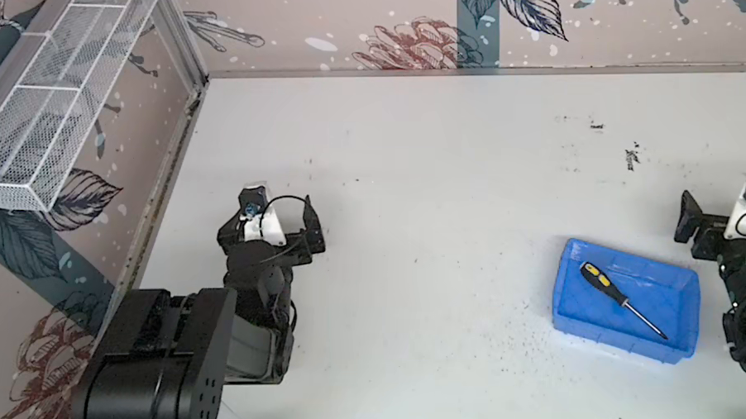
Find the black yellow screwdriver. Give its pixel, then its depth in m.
(599, 277), 0.919 m
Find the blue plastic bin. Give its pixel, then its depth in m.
(669, 296), 0.920 m
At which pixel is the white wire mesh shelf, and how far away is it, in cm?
(23, 161), 70.7 cm
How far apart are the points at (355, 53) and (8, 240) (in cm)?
67.0
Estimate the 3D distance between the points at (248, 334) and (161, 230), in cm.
46.4
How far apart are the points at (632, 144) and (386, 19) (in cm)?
52.7
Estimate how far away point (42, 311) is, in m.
0.839
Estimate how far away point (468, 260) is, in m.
0.969
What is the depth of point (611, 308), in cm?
90.7
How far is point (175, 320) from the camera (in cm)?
53.7
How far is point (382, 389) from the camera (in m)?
0.848
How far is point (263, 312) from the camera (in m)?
0.708
